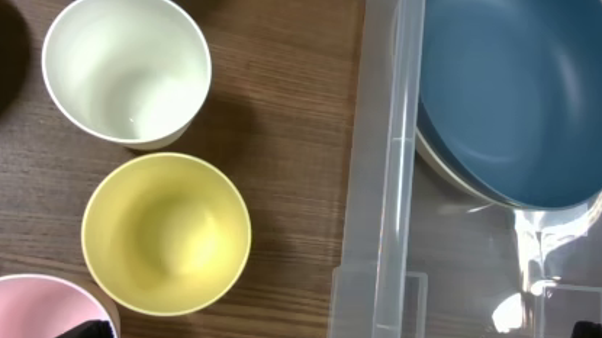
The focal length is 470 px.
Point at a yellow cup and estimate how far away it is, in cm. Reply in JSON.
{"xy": [166, 229], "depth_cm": 29.6}
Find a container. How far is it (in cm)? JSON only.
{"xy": [469, 279], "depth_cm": 35.6}
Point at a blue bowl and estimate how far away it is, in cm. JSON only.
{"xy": [527, 84], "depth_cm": 37.2}
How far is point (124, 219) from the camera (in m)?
0.264
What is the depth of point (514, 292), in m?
0.366
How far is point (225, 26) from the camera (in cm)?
32.6
